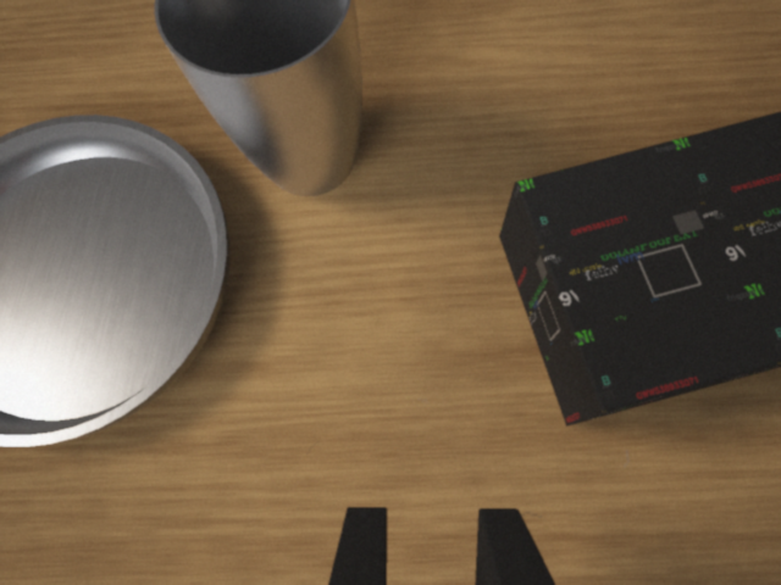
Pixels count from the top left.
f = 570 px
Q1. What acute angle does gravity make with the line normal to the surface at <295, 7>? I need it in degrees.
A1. Approximately 87 deg.

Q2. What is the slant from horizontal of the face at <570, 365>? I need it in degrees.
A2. Approximately 90 deg.

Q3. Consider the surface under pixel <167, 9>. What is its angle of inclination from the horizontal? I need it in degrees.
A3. Approximately 90 deg.

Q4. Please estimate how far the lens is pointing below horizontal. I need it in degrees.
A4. Approximately 72 deg.

